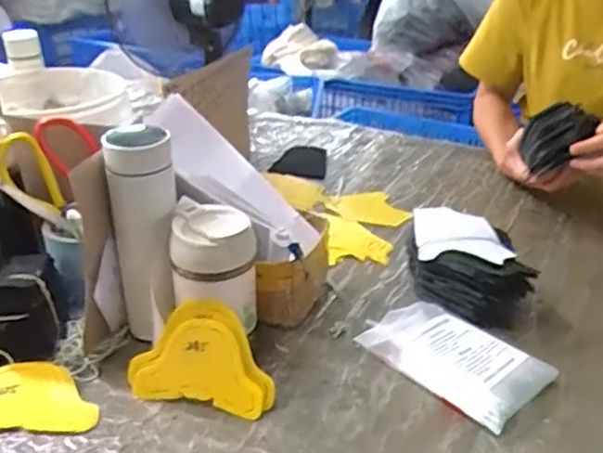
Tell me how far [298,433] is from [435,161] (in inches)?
26.09

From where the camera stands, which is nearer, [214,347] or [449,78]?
[214,347]

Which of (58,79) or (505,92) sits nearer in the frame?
(58,79)

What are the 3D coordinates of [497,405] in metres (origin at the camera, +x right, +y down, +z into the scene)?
(0.181, 0.165, 0.577)

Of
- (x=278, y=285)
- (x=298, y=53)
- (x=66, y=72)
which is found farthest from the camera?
(x=298, y=53)

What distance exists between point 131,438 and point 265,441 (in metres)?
0.121

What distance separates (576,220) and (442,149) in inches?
11.41

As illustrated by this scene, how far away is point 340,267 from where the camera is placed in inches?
32.18

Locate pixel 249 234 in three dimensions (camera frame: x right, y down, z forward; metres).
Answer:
(-0.050, 0.008, 0.596)

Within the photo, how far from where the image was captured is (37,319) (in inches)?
24.81

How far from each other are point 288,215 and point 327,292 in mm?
106

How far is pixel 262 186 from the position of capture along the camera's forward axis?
2.507 feet

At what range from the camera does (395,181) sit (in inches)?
41.22

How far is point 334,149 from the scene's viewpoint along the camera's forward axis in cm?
115.0

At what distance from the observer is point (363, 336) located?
0.680 m

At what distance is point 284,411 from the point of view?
1.955ft

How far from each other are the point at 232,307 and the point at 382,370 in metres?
0.173

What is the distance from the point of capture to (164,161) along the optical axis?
0.583 meters

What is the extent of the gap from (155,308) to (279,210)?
0.191m

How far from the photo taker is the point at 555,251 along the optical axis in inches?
33.49

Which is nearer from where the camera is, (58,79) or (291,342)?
(291,342)

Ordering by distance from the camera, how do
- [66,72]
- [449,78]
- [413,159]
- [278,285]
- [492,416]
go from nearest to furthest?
1. [492,416]
2. [278,285]
3. [66,72]
4. [413,159]
5. [449,78]

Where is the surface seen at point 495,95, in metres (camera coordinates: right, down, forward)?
(0.349, -0.236, 1.122)
